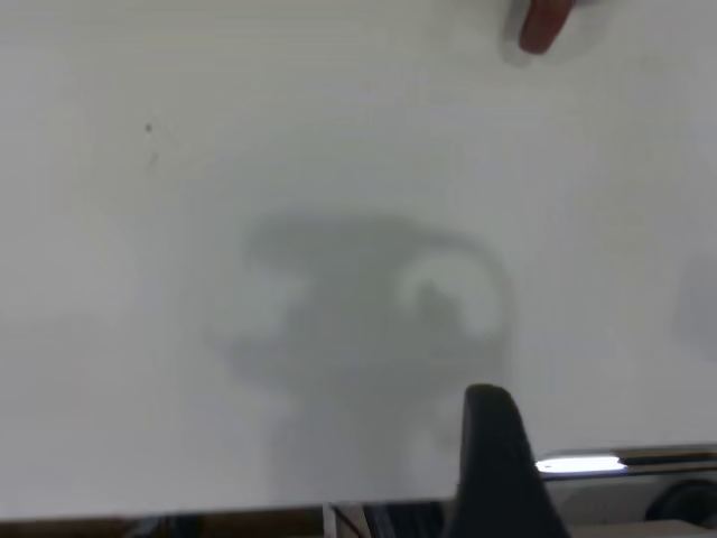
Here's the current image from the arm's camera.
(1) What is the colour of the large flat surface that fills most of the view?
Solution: White or light grey
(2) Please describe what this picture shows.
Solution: The picture shows a pale, mostly bare surface with a soft shadow cast across it, a dark gripper finger at the bottom edge, and part of a reddish-brown object at the top edge.
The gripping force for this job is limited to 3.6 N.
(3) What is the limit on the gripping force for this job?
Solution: The gripping force is limited to 3.6 N.
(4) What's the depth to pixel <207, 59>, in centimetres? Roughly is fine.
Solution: 42
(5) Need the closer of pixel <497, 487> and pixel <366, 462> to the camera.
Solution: pixel <497, 487>
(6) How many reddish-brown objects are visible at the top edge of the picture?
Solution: There is one reddish-brown object at the top edge.
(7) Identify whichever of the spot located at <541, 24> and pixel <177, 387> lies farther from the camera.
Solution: pixel <177, 387>
